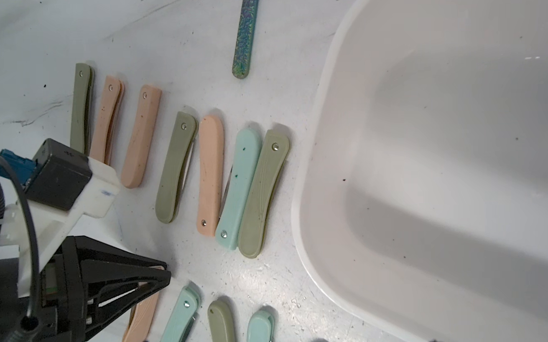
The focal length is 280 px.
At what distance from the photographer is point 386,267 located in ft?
0.626

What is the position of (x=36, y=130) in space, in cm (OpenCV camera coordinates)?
(-30.8, -4.7, 38.9)

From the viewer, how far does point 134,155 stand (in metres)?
0.293

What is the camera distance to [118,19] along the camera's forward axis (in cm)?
32.4

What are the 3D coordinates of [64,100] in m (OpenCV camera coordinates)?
(-0.252, -0.077, 0.364)

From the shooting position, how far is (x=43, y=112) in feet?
1.258

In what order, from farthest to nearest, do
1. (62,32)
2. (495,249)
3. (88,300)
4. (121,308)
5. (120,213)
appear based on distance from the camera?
(62,32) → (120,213) → (121,308) → (88,300) → (495,249)

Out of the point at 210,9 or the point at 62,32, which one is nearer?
the point at 210,9

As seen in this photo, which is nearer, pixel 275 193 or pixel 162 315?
pixel 275 193

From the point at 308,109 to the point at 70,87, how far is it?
30.4cm

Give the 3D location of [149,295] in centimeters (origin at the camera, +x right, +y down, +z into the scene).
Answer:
(-12.0, 11.3, 26.7)

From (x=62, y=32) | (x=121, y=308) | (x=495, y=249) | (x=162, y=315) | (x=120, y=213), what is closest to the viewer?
(x=495, y=249)

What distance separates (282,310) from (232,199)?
97 mm

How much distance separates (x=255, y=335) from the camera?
227 mm

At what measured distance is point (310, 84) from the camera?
0.225 m

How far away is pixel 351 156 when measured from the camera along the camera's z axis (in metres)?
0.206

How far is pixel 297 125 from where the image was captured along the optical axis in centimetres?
22.8

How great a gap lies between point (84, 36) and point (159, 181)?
190mm

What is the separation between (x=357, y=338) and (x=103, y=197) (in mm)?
205

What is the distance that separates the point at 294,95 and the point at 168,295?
0.726 feet

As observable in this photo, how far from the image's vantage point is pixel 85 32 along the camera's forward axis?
347 millimetres

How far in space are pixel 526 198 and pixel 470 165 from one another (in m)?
0.035

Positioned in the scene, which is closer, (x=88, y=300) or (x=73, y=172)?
(x=73, y=172)
